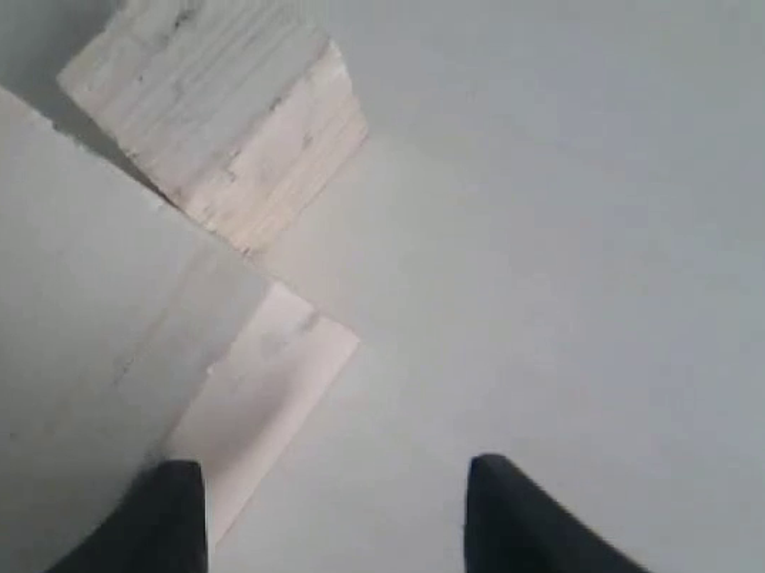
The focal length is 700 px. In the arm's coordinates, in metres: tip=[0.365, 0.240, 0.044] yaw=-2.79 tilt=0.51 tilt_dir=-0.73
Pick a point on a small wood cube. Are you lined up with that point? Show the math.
Small wood cube: pixel (225, 99)
Where the gripper would land: (393, 463)
Error right in the picture ≈ -0.033 m
Error up in the picture ≈ 0.085 m
Picture right, in the arm's axes = (cos(yaw), sin(yaw)) = (cos(-2.79), sin(-2.79)) = (-0.939, -0.344)
Picture up, in the arm's axes = (-sin(yaw), cos(yaw)) = (0.344, -0.939)
Move = error right * picture right + error up * picture up = -0.033 * (-0.939, -0.344) + 0.085 * (0.344, -0.939) = (0.060, -0.068) m
Goal = tip + move = (0.365, 0.240) + (0.060, -0.068) = (0.425, 0.172) m
Length of the move = sqrt(0.060^2 + (-0.068)^2) = 0.091 m
Lined up (within 0.02 m)? 0.091 >= 0.02, so no
